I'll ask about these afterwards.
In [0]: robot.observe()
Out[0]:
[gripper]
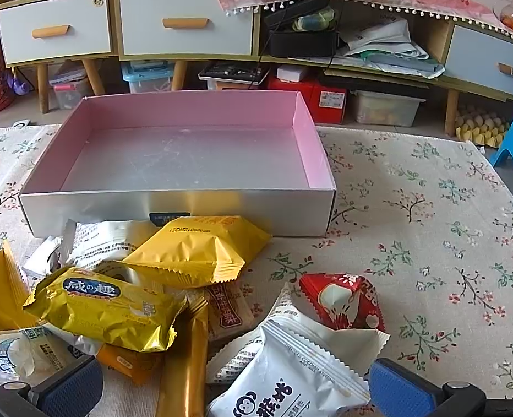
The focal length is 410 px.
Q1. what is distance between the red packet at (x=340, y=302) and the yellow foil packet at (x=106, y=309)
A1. 5.3 inches

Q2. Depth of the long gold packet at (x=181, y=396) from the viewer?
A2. 7.5 inches

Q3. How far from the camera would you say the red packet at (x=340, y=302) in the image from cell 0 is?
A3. 9.4 inches

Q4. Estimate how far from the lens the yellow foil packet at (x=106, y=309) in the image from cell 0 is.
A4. 7.8 inches

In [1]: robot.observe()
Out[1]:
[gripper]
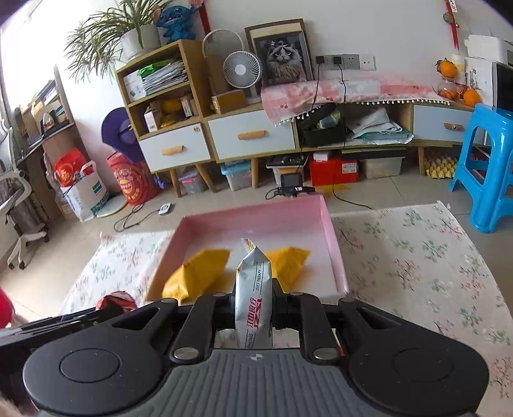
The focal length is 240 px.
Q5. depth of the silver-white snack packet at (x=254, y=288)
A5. 3.8 inches

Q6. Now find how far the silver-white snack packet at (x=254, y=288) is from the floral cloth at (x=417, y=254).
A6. 12.3 inches

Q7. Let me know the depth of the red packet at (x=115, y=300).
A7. 7.7 inches

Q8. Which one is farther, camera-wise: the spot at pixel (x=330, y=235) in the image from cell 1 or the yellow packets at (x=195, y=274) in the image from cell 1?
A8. the spot at pixel (x=330, y=235) in the image from cell 1

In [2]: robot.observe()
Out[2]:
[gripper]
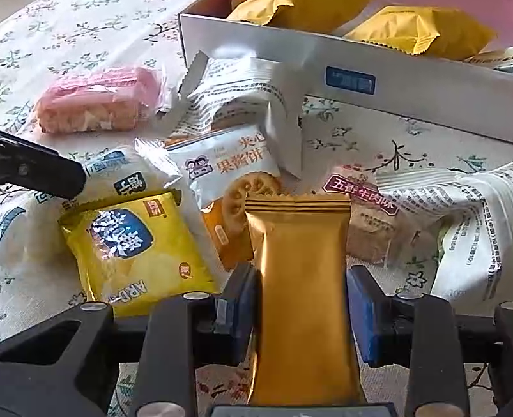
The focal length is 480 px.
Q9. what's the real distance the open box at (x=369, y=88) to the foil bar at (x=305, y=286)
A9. 7.2 inches

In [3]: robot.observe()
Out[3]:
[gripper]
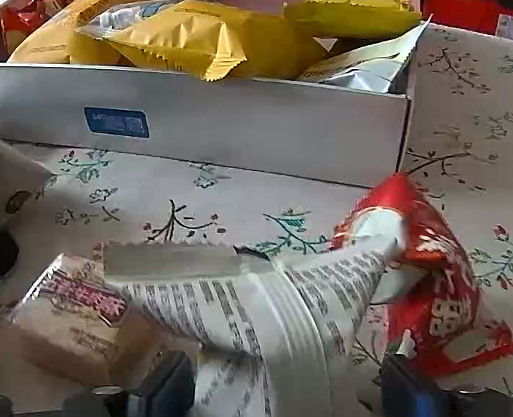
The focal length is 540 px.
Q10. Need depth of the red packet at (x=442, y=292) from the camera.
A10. 6.0 inches

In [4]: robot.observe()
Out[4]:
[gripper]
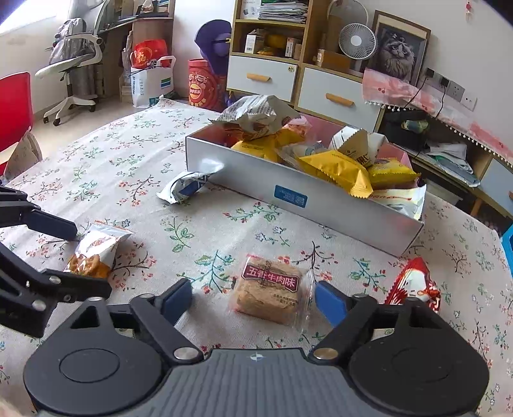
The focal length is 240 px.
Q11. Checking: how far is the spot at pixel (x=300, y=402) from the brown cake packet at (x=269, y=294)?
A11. 4.0 inches

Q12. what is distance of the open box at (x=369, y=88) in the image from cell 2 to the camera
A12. 11.0 inches

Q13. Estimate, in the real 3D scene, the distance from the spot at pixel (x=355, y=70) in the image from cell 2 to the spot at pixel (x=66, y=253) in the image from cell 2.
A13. 7.6 inches

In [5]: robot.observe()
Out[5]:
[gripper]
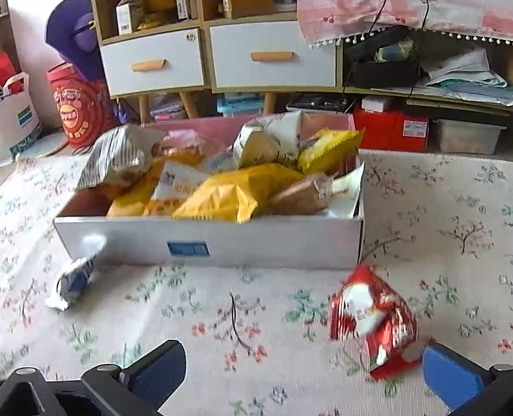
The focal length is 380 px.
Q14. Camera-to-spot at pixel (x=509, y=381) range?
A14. 2.7 inches

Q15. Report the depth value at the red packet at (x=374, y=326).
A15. 7.6 inches

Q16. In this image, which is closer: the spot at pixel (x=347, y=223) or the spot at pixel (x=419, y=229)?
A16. the spot at pixel (x=347, y=223)

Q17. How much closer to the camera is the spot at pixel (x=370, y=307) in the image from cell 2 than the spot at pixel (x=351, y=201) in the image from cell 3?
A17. 4.8 inches

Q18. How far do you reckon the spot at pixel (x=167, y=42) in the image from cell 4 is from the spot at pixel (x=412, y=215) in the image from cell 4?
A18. 79.4 inches

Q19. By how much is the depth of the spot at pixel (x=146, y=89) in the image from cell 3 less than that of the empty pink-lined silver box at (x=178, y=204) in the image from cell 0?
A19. 3.3 inches

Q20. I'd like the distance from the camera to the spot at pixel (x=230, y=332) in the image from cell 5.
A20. 9.1 inches

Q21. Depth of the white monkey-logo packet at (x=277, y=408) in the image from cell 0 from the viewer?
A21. 6.8 inches

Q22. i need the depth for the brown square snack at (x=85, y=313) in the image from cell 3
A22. 6.1 inches

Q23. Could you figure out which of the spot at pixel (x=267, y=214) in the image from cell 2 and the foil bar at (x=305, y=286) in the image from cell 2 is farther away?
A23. the spot at pixel (x=267, y=214) in the image from cell 2

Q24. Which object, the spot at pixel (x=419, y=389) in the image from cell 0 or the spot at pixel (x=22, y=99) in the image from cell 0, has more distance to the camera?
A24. the spot at pixel (x=22, y=99) in the image from cell 0

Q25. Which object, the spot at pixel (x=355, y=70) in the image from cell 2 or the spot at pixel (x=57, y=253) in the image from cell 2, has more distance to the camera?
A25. the spot at pixel (x=355, y=70) in the image from cell 2

